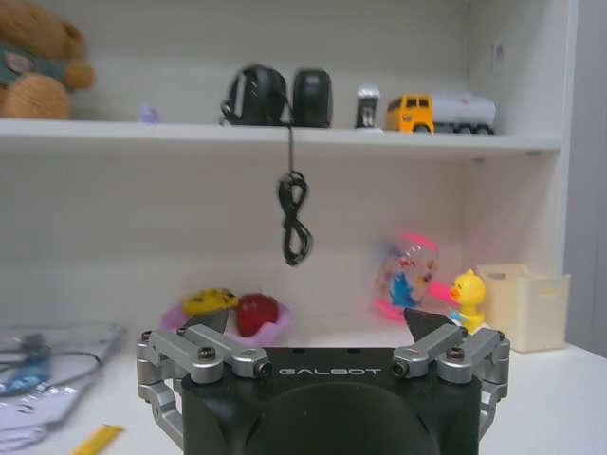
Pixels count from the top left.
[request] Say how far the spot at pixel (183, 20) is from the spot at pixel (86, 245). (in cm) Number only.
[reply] 44
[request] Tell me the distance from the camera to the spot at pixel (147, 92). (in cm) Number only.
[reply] 66
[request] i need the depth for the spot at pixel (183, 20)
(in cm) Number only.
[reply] 66
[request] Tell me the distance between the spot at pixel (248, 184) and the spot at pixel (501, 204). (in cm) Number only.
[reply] 49
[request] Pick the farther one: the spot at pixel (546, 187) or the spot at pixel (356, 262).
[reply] spot at pixel (356, 262)
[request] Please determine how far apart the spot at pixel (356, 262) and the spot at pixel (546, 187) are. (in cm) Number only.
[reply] 37
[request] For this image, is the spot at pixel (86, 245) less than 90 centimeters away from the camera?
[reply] yep
